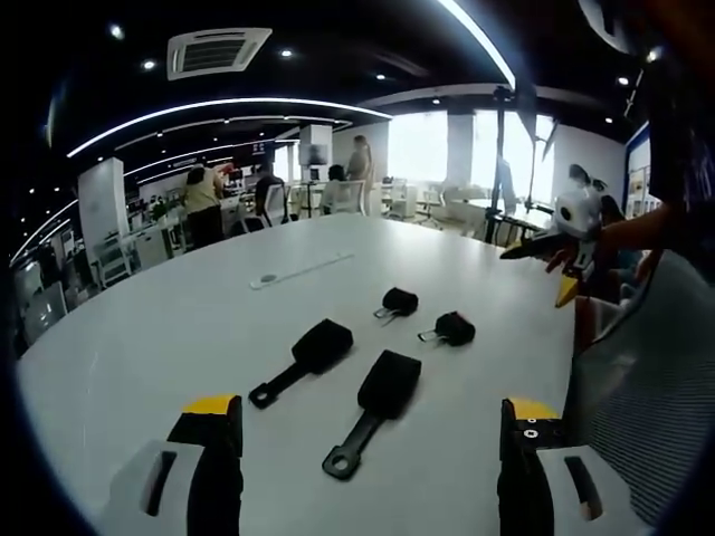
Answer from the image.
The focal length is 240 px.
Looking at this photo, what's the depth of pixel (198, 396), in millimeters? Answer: The camera is 210 millimeters from pixel (198, 396).
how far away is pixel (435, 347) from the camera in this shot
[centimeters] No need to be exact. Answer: 31 centimeters.
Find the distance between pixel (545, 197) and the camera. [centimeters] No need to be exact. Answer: Somewhere near 269 centimeters.
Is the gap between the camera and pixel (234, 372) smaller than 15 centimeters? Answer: No
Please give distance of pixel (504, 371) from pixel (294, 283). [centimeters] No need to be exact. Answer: About 42 centimeters apart.
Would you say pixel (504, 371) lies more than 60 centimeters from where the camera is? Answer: No
